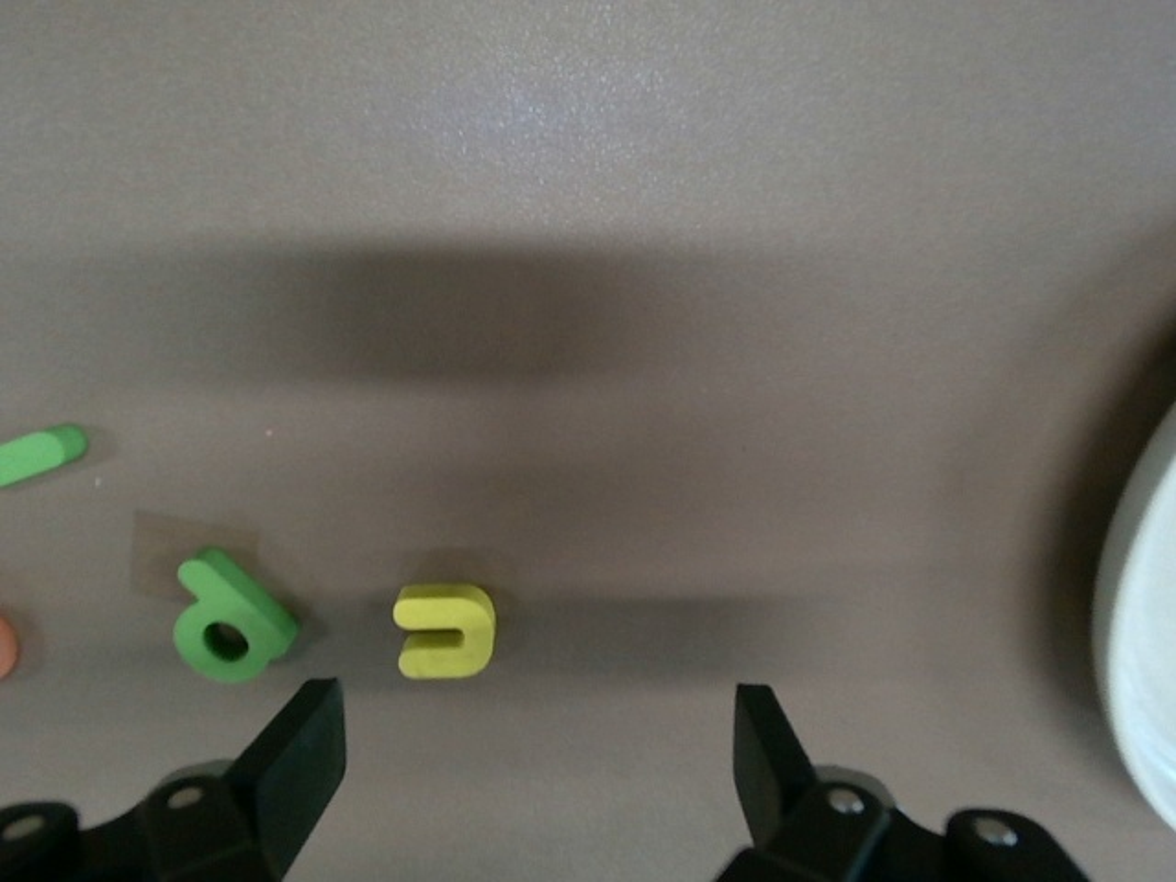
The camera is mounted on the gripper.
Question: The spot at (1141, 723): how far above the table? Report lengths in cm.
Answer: 2.2 cm

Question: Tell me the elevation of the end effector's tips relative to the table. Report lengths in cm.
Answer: 2.5 cm

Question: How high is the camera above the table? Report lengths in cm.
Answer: 16.3 cm

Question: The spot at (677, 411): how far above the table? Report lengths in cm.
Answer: 0.0 cm

